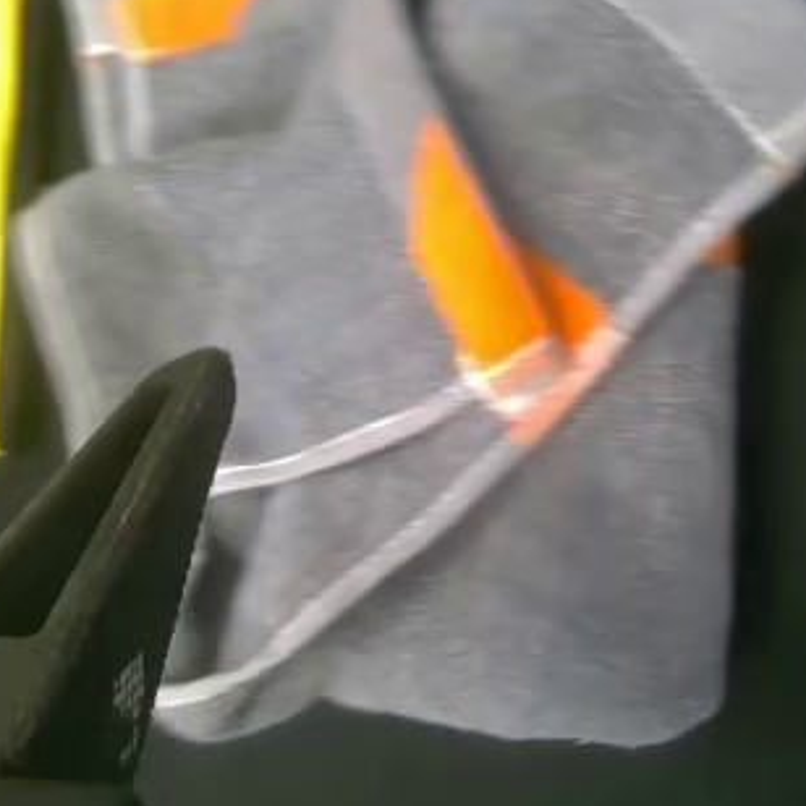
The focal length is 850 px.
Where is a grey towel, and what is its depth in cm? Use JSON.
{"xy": [454, 283], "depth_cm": 17.4}
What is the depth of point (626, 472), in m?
0.193
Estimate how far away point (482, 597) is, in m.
0.201
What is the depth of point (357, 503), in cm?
20.0
